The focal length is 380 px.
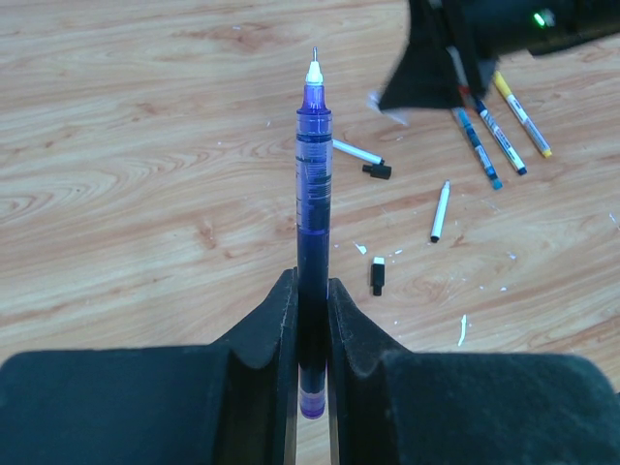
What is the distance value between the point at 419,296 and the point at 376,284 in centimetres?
5.2

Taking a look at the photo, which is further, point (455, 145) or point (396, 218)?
point (455, 145)

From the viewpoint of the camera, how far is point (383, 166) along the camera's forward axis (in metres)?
0.45

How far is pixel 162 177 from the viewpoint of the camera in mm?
422

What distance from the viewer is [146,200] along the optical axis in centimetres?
41.1

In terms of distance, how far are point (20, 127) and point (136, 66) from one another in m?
0.15

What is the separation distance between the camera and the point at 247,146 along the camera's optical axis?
1.472 ft

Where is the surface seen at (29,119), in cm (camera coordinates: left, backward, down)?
(32.8, -42.8, -13.3)

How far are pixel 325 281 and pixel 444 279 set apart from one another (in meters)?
0.33

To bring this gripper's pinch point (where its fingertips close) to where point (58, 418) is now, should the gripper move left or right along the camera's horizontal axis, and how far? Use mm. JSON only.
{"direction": "left", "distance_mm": 20}

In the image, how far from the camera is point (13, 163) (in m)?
0.41

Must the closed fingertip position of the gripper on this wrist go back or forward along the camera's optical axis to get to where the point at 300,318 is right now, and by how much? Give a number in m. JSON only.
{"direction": "back", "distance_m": 0.031}

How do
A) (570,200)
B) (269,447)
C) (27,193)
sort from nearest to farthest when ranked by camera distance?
(269,447)
(27,193)
(570,200)

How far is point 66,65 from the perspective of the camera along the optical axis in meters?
0.46

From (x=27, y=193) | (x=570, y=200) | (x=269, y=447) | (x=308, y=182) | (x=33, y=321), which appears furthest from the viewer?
(x=570, y=200)

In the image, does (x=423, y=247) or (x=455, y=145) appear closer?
(x=423, y=247)

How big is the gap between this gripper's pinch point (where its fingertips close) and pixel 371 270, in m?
0.27

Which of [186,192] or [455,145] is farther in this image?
[455,145]

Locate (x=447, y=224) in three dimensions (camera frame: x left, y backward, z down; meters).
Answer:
(-0.154, -0.443, -0.014)

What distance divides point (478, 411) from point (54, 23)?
63.7 cm

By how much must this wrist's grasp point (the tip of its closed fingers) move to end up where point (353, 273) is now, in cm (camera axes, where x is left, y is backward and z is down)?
(-4.1, -25.9, 2.2)

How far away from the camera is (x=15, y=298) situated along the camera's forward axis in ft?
1.18

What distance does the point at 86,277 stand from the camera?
0.38 metres

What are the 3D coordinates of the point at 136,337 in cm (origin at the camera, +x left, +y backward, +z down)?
(17.3, -36.1, 9.8)

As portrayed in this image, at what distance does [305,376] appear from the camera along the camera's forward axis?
0.12 metres

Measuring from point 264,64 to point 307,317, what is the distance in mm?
459

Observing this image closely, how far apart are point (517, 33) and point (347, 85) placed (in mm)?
287
